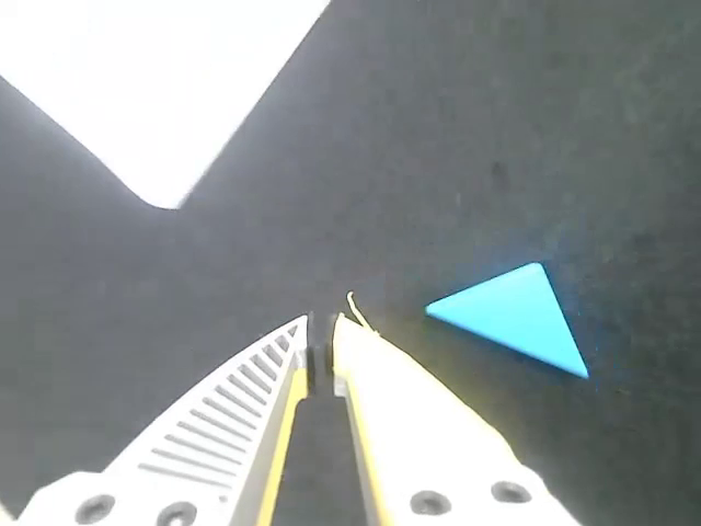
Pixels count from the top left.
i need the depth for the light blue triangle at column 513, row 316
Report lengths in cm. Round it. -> 15 centimeters
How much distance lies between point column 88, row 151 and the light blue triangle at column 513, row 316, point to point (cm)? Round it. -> 15 centimeters
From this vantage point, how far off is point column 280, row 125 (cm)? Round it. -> 16 centimeters
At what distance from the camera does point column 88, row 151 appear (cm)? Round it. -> 16 centimeters
